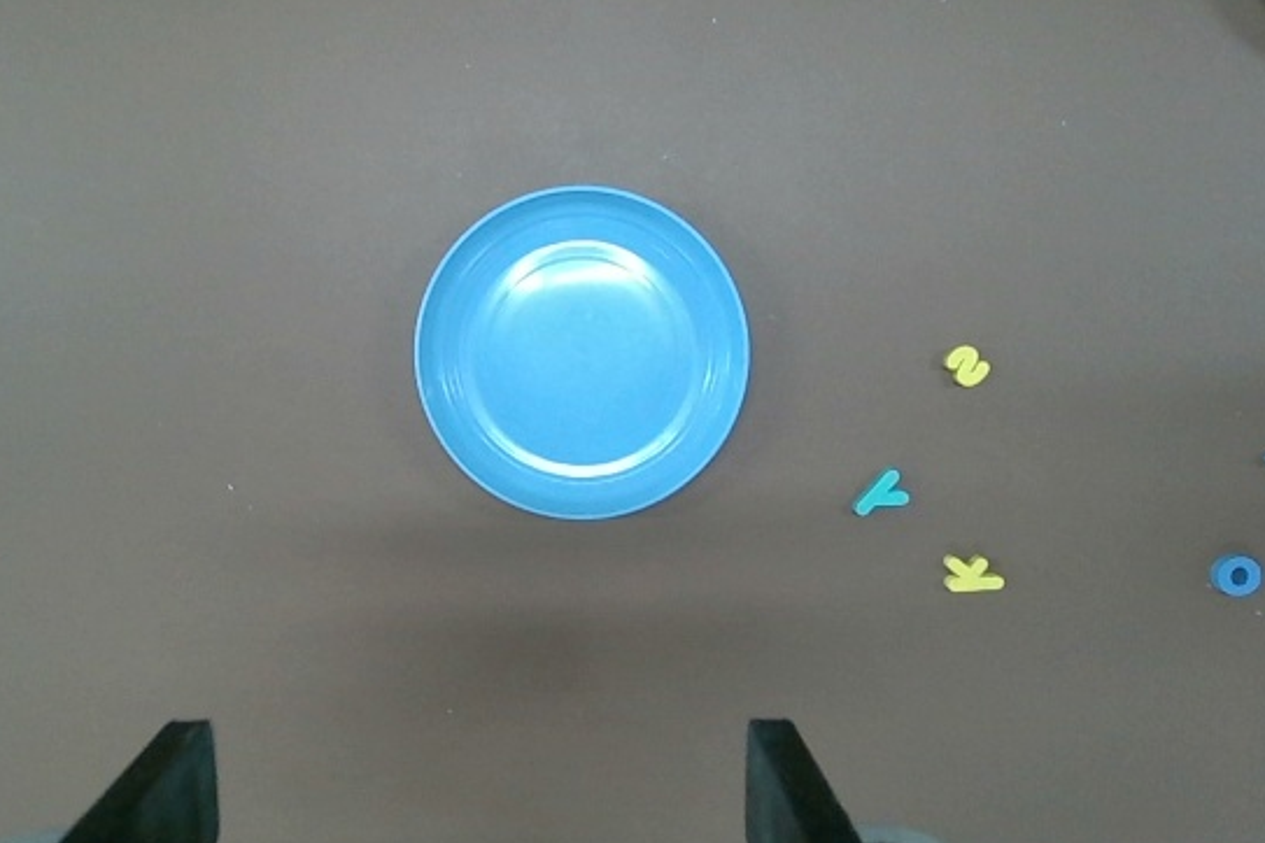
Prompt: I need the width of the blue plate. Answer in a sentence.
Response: It's about 7.8in across.

